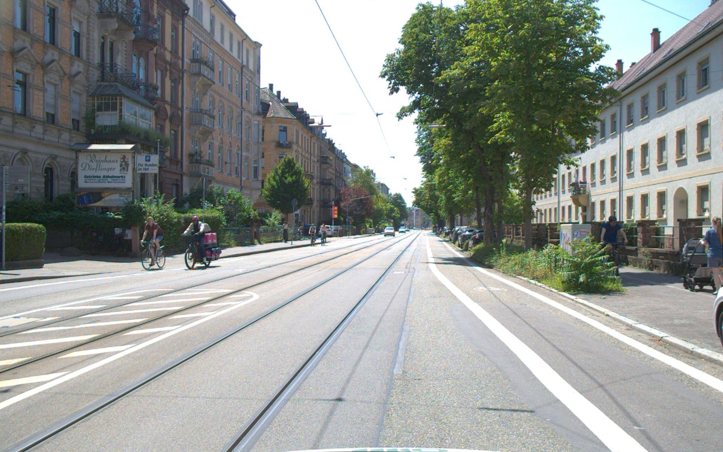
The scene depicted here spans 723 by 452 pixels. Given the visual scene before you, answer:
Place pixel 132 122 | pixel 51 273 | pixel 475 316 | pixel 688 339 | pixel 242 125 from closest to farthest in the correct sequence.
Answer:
pixel 688 339 < pixel 475 316 < pixel 51 273 < pixel 132 122 < pixel 242 125

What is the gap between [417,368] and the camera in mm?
6456

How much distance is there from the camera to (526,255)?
20055 millimetres

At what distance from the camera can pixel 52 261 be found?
2268cm

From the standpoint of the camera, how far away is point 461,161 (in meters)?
43.8

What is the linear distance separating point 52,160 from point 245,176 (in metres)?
33.0

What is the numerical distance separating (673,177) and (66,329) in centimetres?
3287

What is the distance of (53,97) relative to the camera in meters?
30.5

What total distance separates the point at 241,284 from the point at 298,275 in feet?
9.92

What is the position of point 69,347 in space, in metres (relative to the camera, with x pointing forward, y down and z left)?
(7.59, 1.49, 3.72)

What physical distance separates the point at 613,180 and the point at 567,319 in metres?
37.6

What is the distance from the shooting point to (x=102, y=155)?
87.6ft

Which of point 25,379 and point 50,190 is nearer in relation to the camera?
point 25,379

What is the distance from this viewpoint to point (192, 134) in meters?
47.4

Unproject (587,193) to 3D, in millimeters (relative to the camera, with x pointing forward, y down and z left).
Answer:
(50535, -2286, -18270)

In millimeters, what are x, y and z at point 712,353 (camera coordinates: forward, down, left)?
(7659, 1572, -4345)

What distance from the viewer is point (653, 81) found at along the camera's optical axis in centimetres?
3658

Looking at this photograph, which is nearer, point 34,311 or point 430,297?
point 34,311

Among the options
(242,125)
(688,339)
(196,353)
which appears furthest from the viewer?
(242,125)

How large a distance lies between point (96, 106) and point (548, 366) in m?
32.7

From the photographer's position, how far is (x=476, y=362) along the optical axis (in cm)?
669

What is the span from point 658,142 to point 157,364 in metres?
35.6

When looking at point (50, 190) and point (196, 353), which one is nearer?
point (196, 353)
